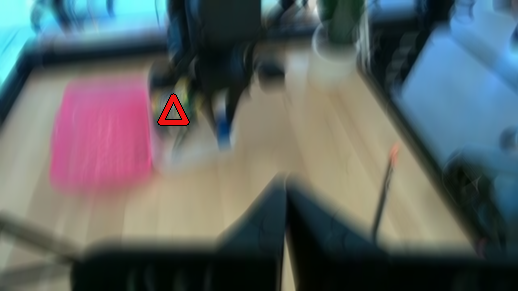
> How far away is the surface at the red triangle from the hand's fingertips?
approx. 15.4 in
